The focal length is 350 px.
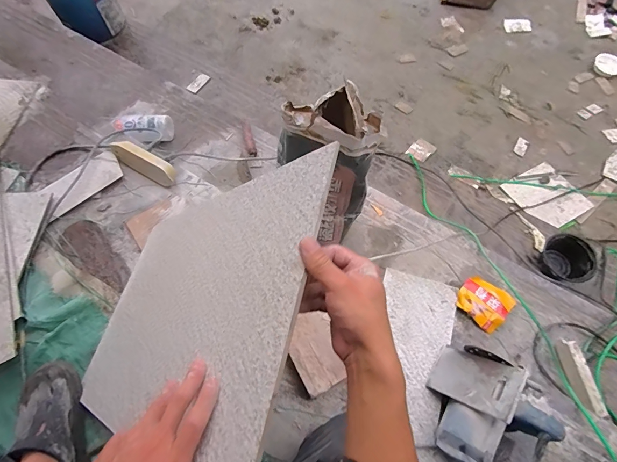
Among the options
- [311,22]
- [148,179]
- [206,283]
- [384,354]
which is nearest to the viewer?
[384,354]

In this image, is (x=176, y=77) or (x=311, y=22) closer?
(x=176, y=77)

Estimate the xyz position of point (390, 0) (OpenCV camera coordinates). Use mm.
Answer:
(497, -1399, 2154)

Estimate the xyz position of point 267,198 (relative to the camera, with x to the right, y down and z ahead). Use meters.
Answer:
(-0.058, -0.046, 0.505)

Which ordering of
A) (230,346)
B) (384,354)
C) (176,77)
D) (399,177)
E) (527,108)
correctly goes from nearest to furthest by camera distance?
(384,354), (230,346), (399,177), (176,77), (527,108)

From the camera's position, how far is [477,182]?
1.635 m

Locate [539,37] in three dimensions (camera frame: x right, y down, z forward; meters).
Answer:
(1.345, -1.127, 2.064)

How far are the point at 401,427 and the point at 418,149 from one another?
1.566 meters

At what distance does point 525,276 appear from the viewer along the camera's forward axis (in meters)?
1.045

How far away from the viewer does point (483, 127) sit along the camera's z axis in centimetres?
178.3

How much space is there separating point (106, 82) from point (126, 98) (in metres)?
0.116

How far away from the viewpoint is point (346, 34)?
2026mm

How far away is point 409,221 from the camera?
1116 mm

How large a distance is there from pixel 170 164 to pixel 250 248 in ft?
1.886

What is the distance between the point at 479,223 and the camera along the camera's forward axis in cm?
129.9

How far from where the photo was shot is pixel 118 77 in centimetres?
139.0

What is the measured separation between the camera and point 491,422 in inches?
24.36

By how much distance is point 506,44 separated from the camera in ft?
6.657

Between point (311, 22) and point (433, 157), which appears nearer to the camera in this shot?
point (433, 157)

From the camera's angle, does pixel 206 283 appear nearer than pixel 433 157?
Yes

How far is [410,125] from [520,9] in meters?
1.223

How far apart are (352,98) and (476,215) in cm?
77.3

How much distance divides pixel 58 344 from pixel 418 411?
768 millimetres
